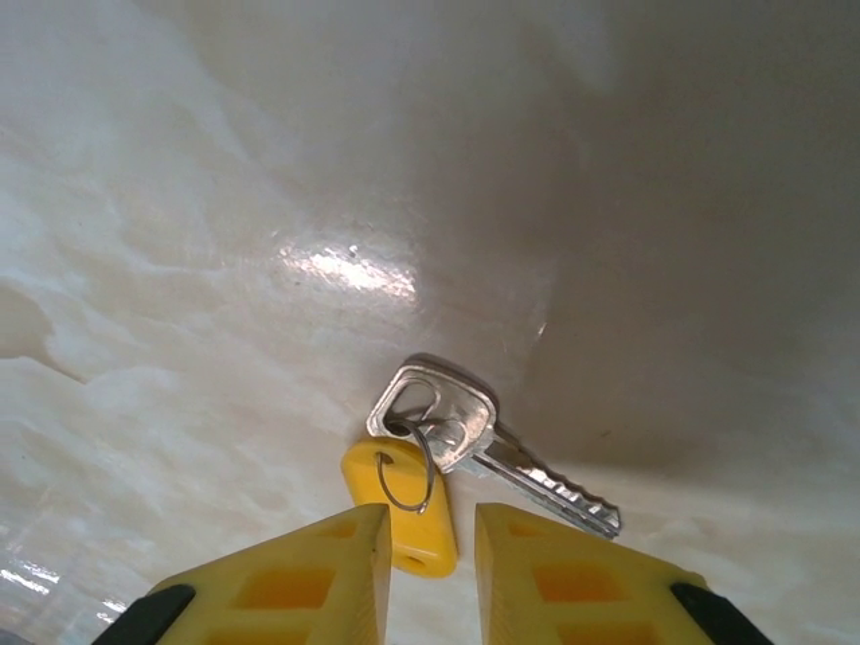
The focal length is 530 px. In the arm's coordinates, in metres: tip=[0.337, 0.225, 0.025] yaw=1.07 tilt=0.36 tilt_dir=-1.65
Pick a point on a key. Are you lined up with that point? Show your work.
Key: at (456, 419)
Going straight down, the gripper lands at: (457, 465)
Offset right in the image ~ -0.001 m
Offset up in the image ~ 0.012 m
Image right, in the arm's axes = (cos(yaw), sin(yaw)) = (cos(1.07), sin(1.07)) = (0.480, 0.877)
Image up, in the arm's axes = (-sin(yaw), cos(yaw)) = (-0.877, 0.480)
Move = offset right * image right + offset up * image up = -0.001 * (0.480, 0.877) + 0.012 * (-0.877, 0.480) = (-0.011, 0.005) m
Target = tip + move = (0.337, 0.225) + (-0.011, 0.005) = (0.326, 0.230) m
Length of the move = sqrt((-0.011)**2 + 0.005**2) = 0.012 m
Lined up (within 0.02 m)? 0.012 < 0.02, so yes
